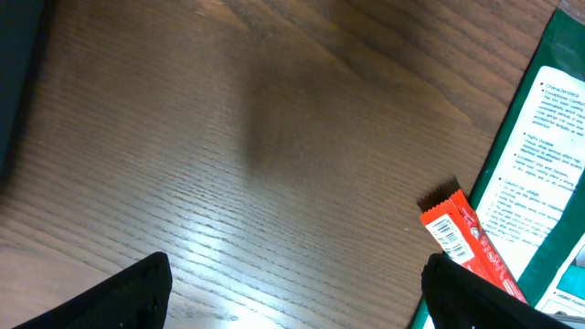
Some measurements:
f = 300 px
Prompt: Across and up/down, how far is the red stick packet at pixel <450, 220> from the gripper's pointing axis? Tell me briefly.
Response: Shift 3.9 in right and 1.7 in down.

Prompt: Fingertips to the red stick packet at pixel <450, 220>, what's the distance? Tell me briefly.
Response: 5.4 in.

